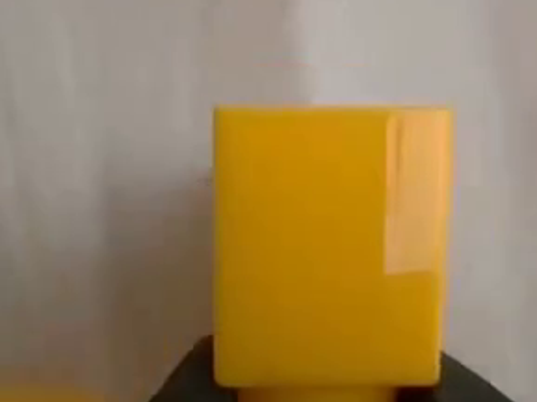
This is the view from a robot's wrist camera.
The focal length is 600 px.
**Question:** How wide do my fingers need to spread to hold the small yellow block at (333,175)? I need it in cm. Round it. Reply in plain English.
**Answer:** Best guess: 3 cm.

